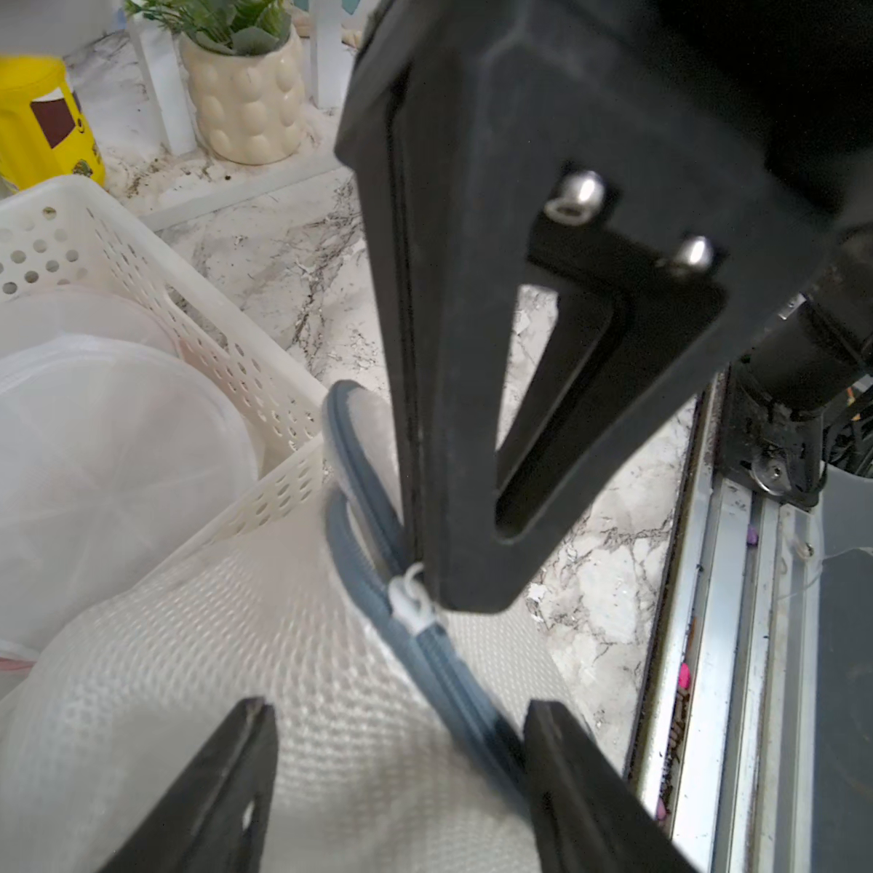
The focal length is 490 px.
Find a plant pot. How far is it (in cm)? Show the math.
Pixel: (248, 92)
Edges: (192, 100), (304, 100)
Span in the image = 304 - 192 = 112 px
Real span ≈ 9.3 cm
Depth = focal length × real span / span in the image = 490 × 9.3 / 112 = 40.7 cm
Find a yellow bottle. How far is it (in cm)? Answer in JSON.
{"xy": [15, 95], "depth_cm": 32.1}
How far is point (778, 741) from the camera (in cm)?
28.0
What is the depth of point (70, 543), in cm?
26.0
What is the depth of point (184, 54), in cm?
38.5
